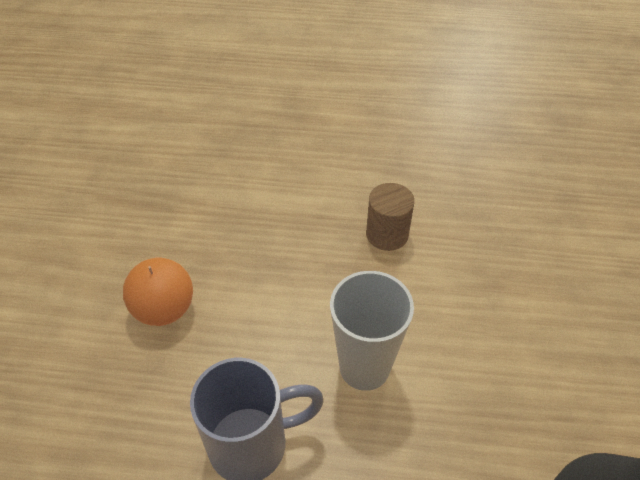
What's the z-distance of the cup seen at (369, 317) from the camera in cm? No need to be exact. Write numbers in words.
Sixty centimetres.
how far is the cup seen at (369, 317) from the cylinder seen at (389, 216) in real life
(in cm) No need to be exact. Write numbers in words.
Twelve centimetres.
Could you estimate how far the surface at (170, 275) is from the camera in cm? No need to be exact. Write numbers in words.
Sixty-two centimetres.
